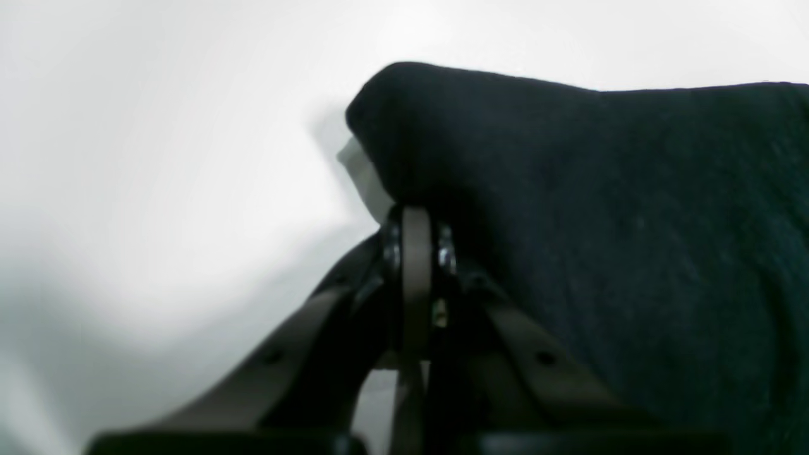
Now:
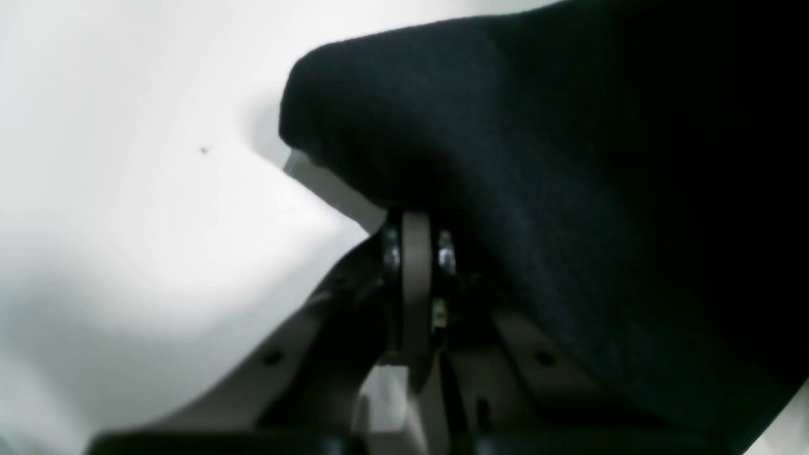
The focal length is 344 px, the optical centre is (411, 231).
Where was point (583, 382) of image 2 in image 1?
on the gripper
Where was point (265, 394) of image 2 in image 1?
on the gripper
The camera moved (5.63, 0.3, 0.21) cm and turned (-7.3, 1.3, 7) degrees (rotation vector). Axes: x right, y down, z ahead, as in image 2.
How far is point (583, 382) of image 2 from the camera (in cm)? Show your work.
Match in image 1: it moves with the camera, so can't triangulate
Estimated depth ≈ 5.7 cm
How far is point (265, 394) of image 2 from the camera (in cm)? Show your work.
Match in image 1: it moves with the camera, so can't triangulate
Estimated depth ≈ 5.3 cm
